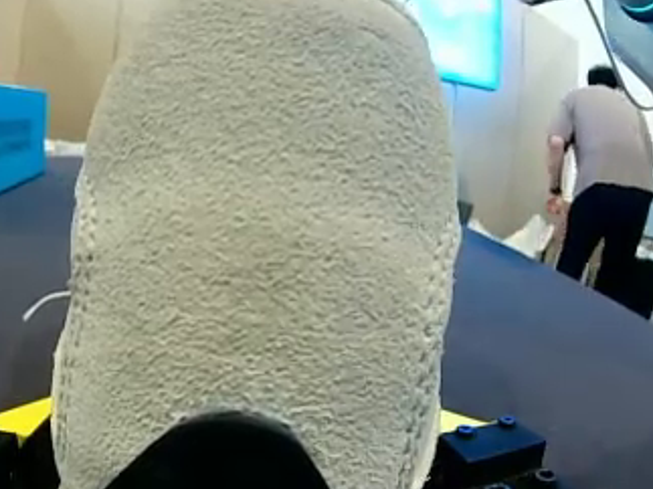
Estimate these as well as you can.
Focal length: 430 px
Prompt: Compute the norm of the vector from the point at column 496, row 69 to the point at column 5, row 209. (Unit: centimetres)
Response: 198.7 cm

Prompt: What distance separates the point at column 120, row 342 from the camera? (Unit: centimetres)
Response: 5.7 cm

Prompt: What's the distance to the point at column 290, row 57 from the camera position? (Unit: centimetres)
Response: 6.3 cm

